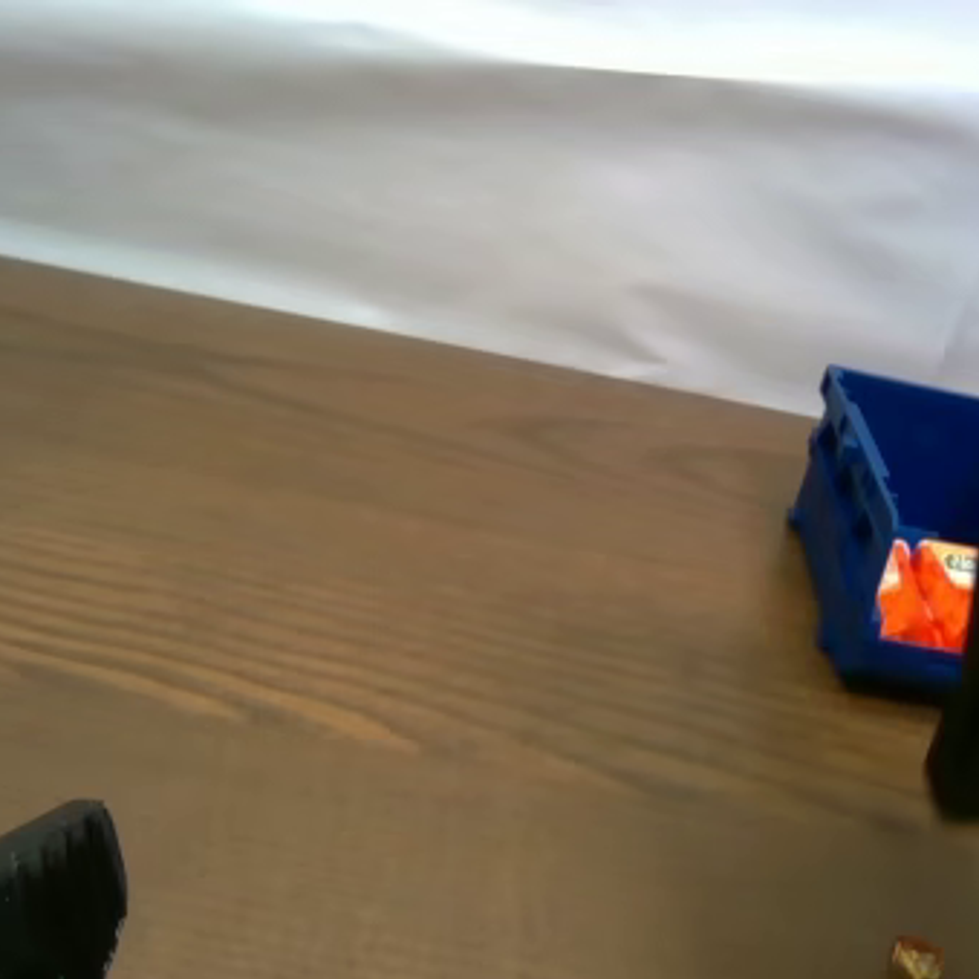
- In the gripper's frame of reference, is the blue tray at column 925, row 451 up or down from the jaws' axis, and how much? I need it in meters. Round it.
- Down: 0.11 m
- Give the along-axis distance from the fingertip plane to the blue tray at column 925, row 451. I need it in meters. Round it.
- 0.39 m
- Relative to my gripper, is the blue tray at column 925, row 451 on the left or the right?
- Right
